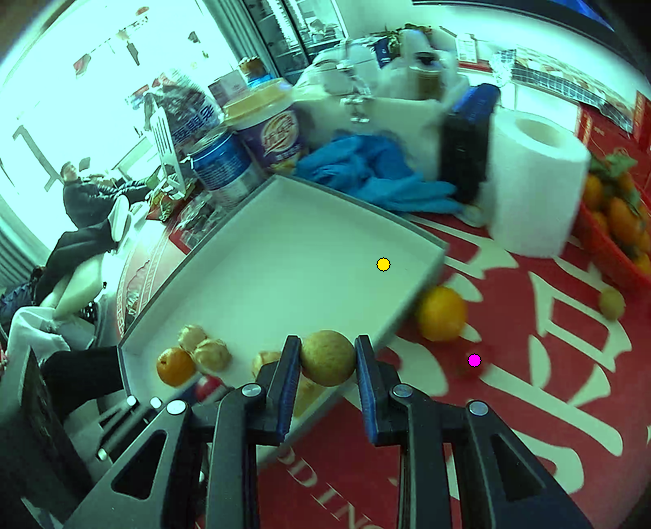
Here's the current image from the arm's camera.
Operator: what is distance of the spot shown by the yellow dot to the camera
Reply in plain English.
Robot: About 20.1 cm from the camera.
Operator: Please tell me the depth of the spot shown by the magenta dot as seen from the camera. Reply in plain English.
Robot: It's roughly 14.2 cm from the lens.
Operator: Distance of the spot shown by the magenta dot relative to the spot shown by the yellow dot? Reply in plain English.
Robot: Just about 10.5 cm.
